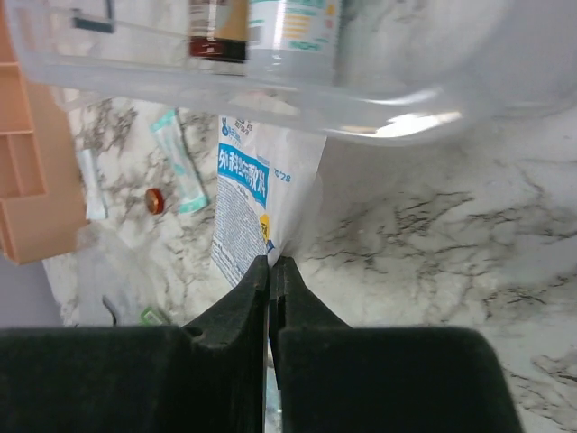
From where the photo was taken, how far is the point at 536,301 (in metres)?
0.153

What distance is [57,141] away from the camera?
1.498 ft

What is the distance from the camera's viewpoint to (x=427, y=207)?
0.176m

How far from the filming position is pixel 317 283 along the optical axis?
9.22 inches

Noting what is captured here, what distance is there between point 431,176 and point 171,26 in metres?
0.235

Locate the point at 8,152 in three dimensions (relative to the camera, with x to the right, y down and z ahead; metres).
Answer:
(-0.375, -0.087, 0.467)

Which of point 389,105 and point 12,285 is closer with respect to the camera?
point 389,105

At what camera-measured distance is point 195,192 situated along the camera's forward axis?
0.297 metres

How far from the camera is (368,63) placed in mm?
180

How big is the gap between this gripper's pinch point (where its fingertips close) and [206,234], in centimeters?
17.2

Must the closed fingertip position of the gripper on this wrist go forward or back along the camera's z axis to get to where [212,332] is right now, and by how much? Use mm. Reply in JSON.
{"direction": "back", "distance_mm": 77}

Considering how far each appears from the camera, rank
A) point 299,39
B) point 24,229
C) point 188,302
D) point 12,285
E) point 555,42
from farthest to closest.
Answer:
point 12,285
point 24,229
point 188,302
point 299,39
point 555,42

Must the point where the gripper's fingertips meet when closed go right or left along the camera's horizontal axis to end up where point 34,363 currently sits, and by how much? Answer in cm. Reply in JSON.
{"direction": "left", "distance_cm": 1.6}

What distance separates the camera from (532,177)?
0.474 ft

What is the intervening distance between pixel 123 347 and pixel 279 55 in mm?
157

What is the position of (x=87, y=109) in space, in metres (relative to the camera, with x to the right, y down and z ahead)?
(-0.241, -0.129, 0.417)

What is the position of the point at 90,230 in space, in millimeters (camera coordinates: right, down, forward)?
(-278, 17, 491)

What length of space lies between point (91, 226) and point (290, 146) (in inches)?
18.02

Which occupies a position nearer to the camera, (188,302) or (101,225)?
(188,302)

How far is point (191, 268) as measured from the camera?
1.101 feet

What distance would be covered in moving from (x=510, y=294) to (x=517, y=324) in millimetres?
14

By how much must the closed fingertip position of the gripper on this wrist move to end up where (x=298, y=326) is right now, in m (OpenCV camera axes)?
(0.009, 0.005, -0.073)

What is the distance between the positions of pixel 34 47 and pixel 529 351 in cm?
26.8

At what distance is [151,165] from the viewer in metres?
0.346

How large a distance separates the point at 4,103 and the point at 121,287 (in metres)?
0.285

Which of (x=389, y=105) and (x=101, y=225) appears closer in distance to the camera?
(x=389, y=105)

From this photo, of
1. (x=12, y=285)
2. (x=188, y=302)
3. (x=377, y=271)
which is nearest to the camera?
(x=377, y=271)
